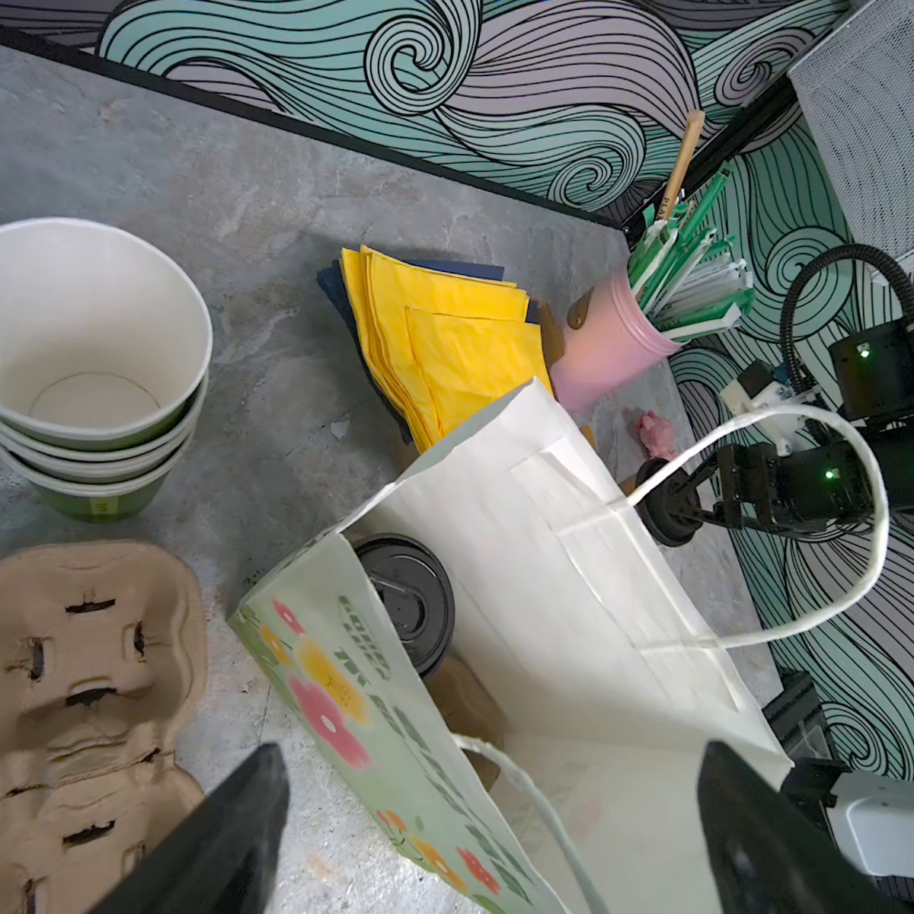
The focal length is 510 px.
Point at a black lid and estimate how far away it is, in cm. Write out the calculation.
Location: (407, 592)
Opposite edges: (387, 536), (447, 652)
Apparent size = sqrt((447 - 387)**2 + (652 - 536)**2) = 131 px
Real size ~ 7.5 cm
Distance = focal length * real size / apparent size = 510 * 7.5 / 131 = 29.2 cm
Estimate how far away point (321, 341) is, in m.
0.474
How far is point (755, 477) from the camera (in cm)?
42.0
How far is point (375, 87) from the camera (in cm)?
56.6
